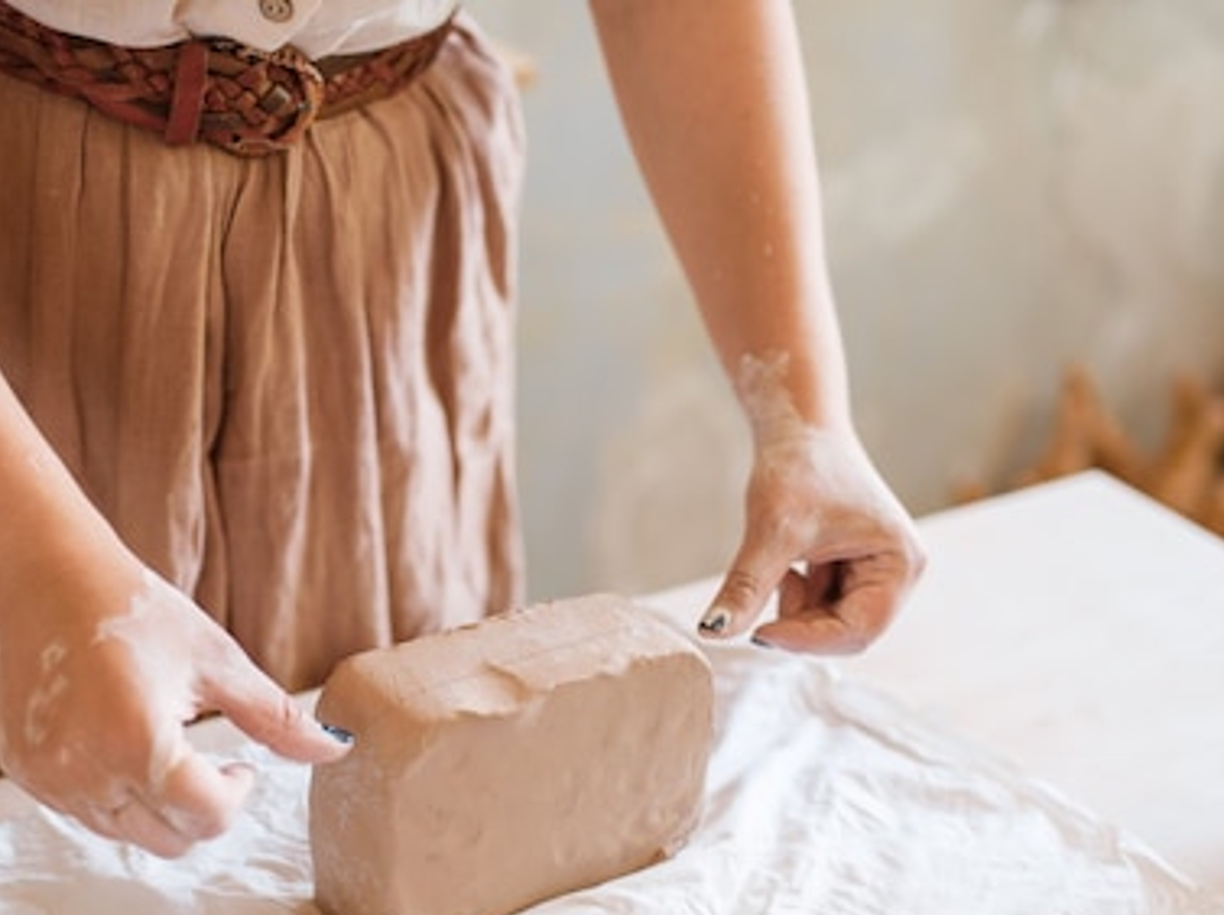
How far away from the viewer does the block of clay at (504, 770) sit (inches)? A rough figure will do. Tell me briefly.
Answer: Estimated at 40 inches.
